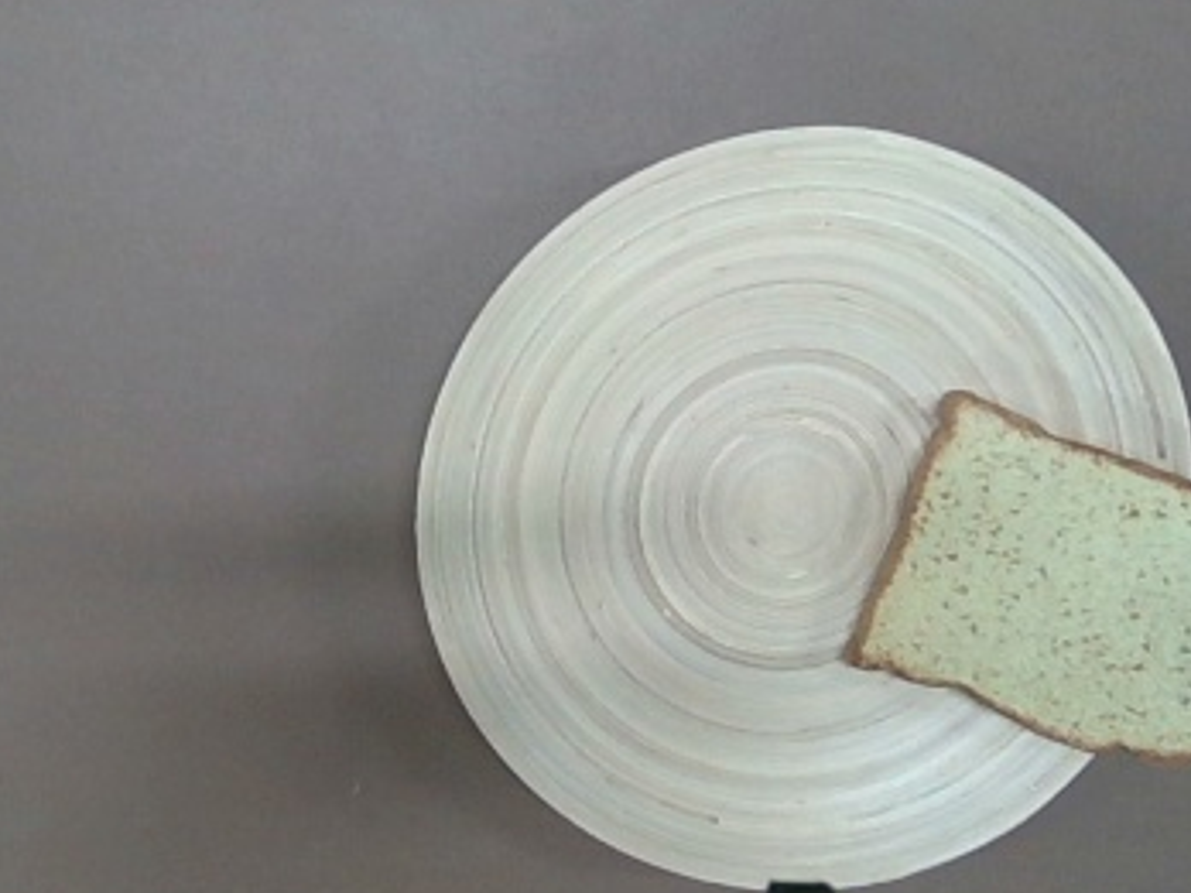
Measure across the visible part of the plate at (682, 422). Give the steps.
True span ≈ 30.0 cm
Edges: (658, 862), (925, 140)
Span in pixels = √((925 − 658)² + (862 − 140)²) = 770 px
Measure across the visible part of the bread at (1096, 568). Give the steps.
True span ≈ 10.6 cm
Edges: (1035, 725), (1138, 464)
Span in pixels = √((1138 − 1035)² + (725 − 464)²) = 281 px
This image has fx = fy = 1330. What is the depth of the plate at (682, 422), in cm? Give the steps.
Distance = focal length × true span ÷ span in pixels = 1330 × 30.0 ÷ 770 = 51.8 cm
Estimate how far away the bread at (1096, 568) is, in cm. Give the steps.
Distance = focal length × true span ÷ span in pixels = 1330 × 10.6 ÷ 281 = 50.2 cm
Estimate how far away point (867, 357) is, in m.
0.522
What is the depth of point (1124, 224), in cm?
53.0
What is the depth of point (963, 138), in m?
0.528
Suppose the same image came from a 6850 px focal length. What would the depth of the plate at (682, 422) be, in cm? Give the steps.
Distance = focal length × true span ÷ span in pixels = 6850 × 30.0 ÷ 770 = 266.9 cm
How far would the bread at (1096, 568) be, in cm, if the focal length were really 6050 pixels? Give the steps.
Distance = focal length × true span ÷ span in pixels = 6050 × 10.6 ÷ 281 = 228.2 cm
